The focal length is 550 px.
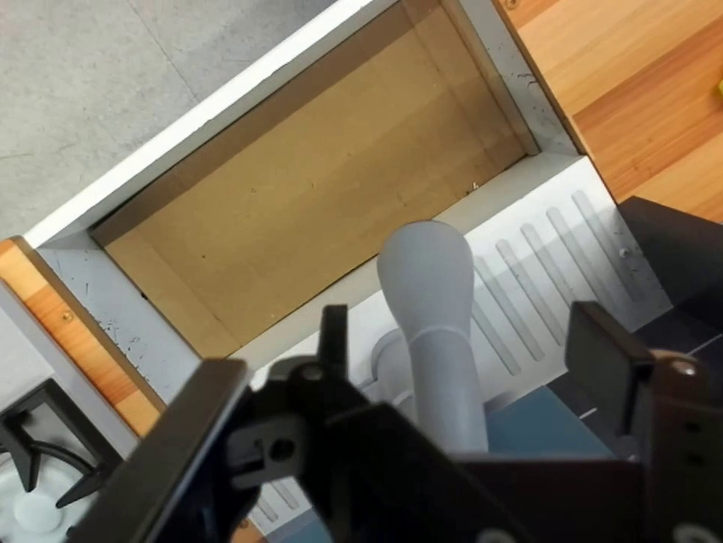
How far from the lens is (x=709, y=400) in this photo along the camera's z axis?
0.107m

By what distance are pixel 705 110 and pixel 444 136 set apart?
0.173m

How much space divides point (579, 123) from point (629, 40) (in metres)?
0.051

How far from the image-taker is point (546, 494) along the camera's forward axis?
87mm

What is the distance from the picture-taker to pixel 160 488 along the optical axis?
0.086 meters

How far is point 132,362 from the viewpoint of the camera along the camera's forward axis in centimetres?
38.3

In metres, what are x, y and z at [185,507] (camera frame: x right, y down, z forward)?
(-0.027, 0.036, 0.084)

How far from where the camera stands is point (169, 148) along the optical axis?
1.150 feet

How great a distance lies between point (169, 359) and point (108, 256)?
95 millimetres

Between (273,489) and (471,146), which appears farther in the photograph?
(471,146)

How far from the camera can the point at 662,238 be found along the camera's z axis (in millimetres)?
301

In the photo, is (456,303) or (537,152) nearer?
(456,303)

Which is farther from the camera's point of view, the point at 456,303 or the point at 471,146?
the point at 471,146

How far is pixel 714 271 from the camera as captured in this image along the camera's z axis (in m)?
0.266

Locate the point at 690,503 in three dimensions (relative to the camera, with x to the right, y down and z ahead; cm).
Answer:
(4.4, 3.1, 7.4)

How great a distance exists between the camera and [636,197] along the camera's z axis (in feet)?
1.090

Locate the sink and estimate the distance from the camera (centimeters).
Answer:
(213, 115), 34.5 centimeters

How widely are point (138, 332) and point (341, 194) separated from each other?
0.604ft

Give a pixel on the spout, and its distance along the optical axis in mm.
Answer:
(443, 346), 166 mm
